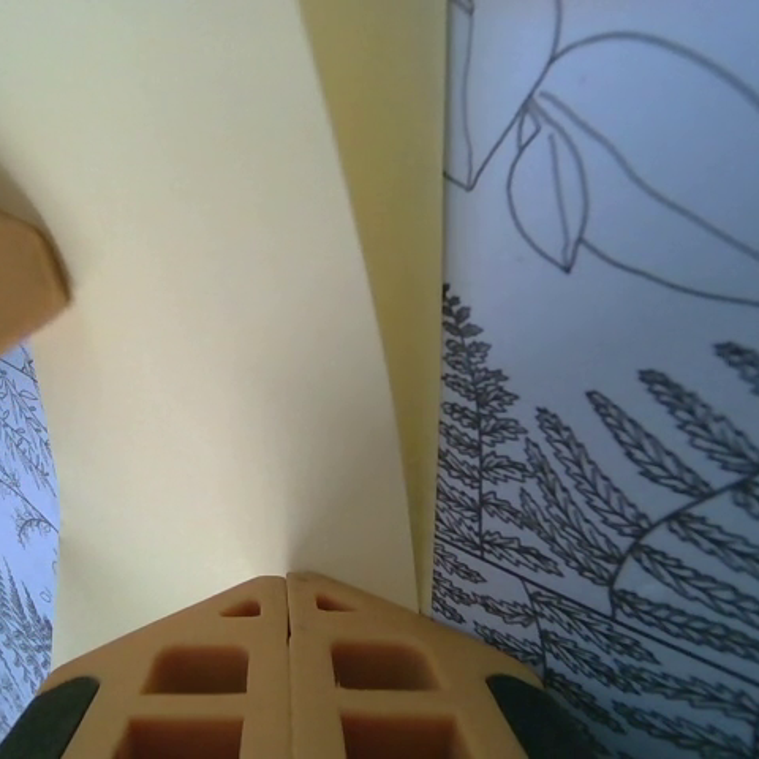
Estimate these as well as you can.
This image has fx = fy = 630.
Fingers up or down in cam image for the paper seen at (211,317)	up
